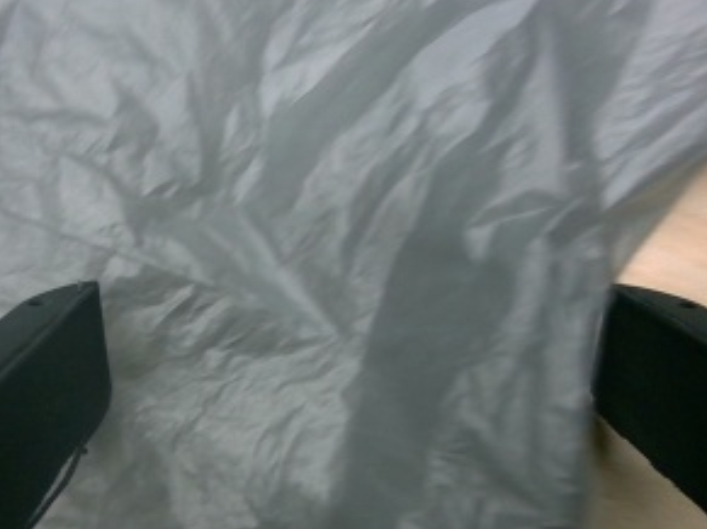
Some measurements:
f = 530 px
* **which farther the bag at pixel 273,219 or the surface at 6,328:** bag at pixel 273,219
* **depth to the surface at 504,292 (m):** 0.105
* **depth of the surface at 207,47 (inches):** 5.6
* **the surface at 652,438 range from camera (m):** 0.089
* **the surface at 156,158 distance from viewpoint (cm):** 12.8
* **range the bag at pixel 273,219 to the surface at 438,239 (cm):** 3.6
